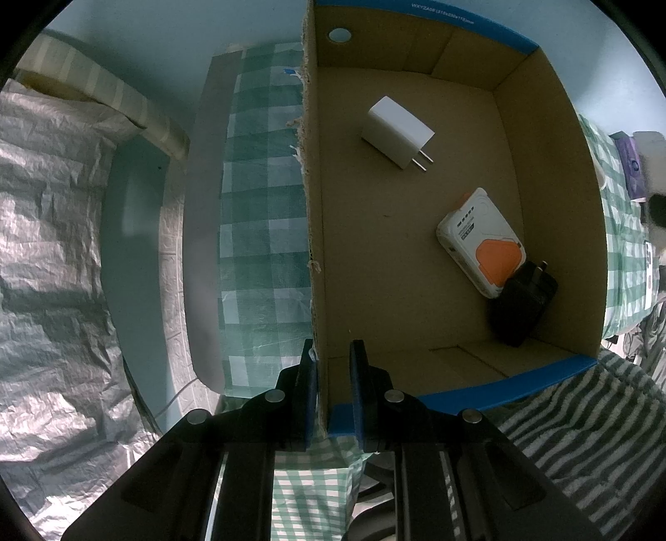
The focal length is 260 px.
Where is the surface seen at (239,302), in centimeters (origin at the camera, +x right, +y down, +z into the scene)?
(-8.0, 1.9, 21.7)

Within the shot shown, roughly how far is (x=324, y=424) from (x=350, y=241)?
14.6 cm

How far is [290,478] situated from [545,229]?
79.3cm

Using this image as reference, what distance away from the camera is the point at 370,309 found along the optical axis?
216mm

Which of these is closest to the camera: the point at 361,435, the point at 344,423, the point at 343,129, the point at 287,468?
the point at 361,435

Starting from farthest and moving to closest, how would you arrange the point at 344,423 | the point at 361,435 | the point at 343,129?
the point at 343,129, the point at 344,423, the point at 361,435

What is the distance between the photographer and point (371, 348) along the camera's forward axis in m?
0.217

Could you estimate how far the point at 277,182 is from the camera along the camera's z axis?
0.211 metres

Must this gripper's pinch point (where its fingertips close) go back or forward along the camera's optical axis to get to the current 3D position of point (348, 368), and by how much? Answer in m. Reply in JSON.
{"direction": "forward", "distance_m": 0.061}

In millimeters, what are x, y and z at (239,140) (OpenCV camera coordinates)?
(-86, -134, 207)

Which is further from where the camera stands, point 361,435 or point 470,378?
point 470,378

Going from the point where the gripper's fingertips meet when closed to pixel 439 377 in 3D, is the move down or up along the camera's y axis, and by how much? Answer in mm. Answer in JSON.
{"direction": "down", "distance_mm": 34}

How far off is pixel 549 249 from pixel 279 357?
0.282 metres

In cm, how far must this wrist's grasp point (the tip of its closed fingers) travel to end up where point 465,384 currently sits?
9.8

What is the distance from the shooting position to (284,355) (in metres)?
0.220

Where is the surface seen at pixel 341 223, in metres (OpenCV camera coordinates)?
(0.009, -0.049, 0.213)

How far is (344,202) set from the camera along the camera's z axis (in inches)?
8.33

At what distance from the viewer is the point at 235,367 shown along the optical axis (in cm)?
22.0

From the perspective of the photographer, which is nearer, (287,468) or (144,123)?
(144,123)

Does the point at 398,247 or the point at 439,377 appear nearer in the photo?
the point at 439,377

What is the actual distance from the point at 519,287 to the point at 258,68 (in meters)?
0.340

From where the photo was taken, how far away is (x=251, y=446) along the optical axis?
56 millimetres

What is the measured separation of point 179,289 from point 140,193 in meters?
0.257

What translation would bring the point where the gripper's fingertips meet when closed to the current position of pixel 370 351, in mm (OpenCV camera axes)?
(35, 27, 87)

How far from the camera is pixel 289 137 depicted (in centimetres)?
20.9

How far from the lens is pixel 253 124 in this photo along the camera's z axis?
0.678ft

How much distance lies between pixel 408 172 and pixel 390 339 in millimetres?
152
